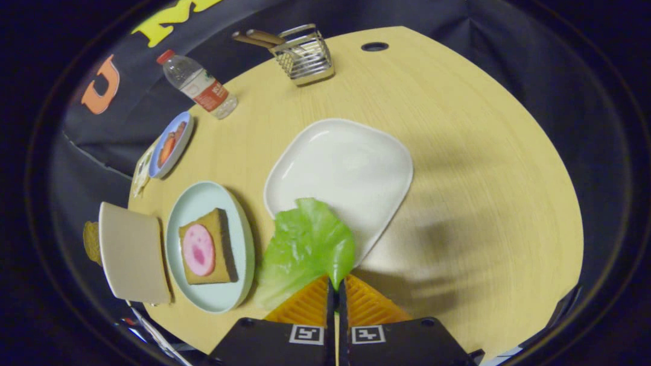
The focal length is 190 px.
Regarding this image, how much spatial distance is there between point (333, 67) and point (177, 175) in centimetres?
40.8

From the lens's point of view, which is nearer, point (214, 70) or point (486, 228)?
point (486, 228)

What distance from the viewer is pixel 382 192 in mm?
181

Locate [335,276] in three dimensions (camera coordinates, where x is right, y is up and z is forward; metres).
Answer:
(0.007, -0.078, 0.127)

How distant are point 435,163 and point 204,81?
1.292ft

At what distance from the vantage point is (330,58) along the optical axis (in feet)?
0.875

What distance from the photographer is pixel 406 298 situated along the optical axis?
0.130 m

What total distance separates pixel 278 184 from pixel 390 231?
139mm

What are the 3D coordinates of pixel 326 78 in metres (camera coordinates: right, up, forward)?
(-0.001, 0.209, 0.291)

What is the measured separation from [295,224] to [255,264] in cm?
8.5

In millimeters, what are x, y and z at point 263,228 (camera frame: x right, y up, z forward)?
(-72, -59, 211)

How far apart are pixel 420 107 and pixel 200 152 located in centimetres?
40.1

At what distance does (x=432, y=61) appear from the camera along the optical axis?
23.7 cm

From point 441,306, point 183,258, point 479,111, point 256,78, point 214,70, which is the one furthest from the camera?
point 214,70

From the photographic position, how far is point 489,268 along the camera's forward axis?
0.364 ft

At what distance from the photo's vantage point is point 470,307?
100mm

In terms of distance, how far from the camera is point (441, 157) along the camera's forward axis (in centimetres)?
17.3

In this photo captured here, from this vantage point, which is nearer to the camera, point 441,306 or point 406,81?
point 441,306

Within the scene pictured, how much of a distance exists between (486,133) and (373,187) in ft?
0.528

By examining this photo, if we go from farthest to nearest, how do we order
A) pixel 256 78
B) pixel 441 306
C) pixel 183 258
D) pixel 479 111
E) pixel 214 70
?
pixel 214 70 > pixel 256 78 > pixel 183 258 > pixel 479 111 > pixel 441 306

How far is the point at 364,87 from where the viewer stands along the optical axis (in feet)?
0.831

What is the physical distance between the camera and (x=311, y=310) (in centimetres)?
8.5

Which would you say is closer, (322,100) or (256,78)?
(322,100)
